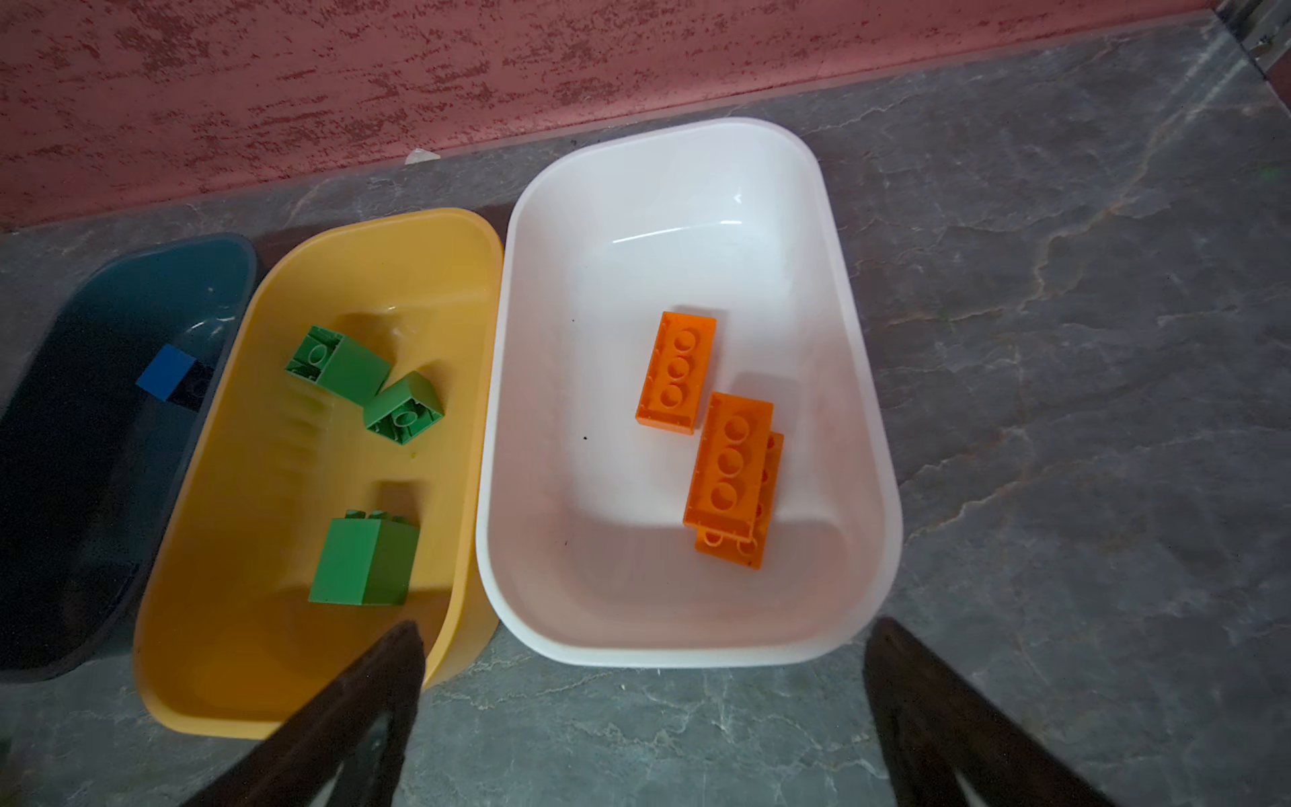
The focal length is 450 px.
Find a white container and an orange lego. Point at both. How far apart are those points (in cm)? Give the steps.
White container: pixel (674, 220), depth ≈ 29.3 cm
Orange lego: pixel (683, 343), depth ≈ 25.7 cm
Gap in the image plane ≈ 7.8 cm
Depth gap = 29.3 − 25.7 = 3.6 cm
Distance = √(gap in the image plane² + depth gap²) = √(7.8² + 3.6²) = 8.6 cm
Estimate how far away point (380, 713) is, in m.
0.082
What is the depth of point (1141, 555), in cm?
19.2
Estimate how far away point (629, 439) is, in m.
0.255
